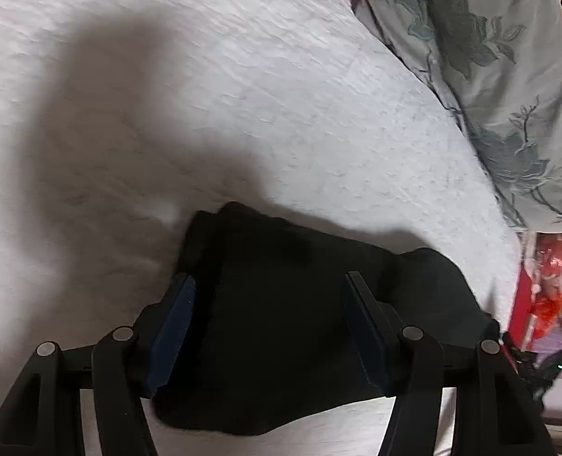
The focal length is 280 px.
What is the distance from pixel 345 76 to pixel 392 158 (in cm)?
8.8

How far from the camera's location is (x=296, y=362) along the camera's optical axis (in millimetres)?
159

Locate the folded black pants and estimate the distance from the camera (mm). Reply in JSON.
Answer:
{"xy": [281, 316], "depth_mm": 159}

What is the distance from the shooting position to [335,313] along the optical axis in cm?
17.3

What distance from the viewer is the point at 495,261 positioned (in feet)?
1.38

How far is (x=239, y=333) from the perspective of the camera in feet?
0.48

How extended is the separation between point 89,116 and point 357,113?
0.21m

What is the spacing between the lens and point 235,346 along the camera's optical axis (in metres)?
0.15

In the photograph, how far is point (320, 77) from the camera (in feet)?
0.68

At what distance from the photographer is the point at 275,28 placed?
188 mm

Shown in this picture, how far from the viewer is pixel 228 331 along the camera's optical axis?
0.15 m

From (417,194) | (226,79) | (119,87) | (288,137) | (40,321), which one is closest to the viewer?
(40,321)

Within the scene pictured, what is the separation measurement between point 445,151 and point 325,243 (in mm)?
254

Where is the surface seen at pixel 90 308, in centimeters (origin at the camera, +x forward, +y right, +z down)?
(11.9, -9.8, 4.5)

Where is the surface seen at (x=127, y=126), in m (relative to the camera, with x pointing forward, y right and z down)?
(0.132, -0.084, -0.054)

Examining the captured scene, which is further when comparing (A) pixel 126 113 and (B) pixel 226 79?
(B) pixel 226 79

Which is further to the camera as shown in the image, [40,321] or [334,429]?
[334,429]

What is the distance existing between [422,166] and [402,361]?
0.26 meters
